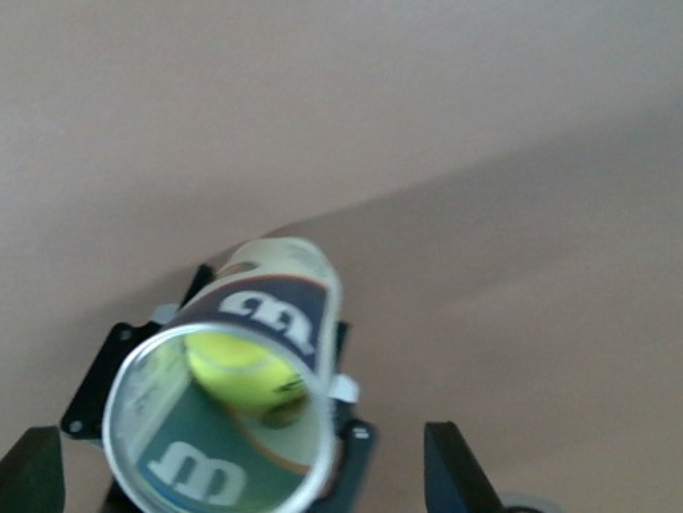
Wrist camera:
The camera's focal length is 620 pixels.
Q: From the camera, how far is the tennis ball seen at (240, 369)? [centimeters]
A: ~25.8cm
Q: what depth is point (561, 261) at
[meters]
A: ~0.410m
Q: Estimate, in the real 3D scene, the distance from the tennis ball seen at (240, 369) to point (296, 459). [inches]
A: ~1.7in
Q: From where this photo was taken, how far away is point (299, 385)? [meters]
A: ~0.256m
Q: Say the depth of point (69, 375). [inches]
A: ~16.4in
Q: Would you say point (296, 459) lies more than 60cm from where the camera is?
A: No
